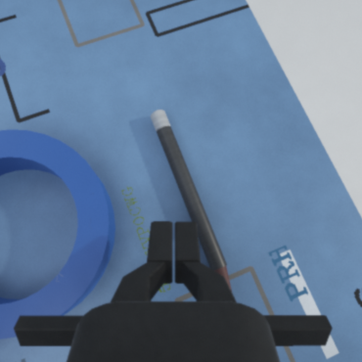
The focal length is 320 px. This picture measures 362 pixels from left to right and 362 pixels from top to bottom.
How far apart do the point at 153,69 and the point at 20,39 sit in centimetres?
9.3

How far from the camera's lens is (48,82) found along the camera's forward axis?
211 millimetres

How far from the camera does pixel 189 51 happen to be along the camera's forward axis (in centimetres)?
22.3

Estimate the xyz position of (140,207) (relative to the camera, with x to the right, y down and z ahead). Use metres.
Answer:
(-0.025, 0.017, 0.194)

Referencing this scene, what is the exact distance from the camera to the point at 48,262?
182 millimetres

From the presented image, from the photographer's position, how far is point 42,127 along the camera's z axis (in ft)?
0.665

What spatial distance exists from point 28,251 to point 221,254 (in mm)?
112

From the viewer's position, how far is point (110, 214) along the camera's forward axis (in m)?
0.178

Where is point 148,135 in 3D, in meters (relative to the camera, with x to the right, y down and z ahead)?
(-0.021, -0.029, 0.206)

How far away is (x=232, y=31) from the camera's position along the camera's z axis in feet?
0.750

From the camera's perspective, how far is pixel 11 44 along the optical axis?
0.709ft

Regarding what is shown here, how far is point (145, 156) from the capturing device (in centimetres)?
20.2
